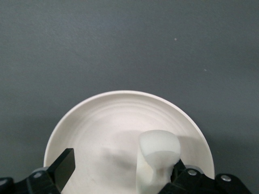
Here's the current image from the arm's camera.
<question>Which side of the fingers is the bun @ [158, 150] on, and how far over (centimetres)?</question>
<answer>3.4 centimetres right</answer>
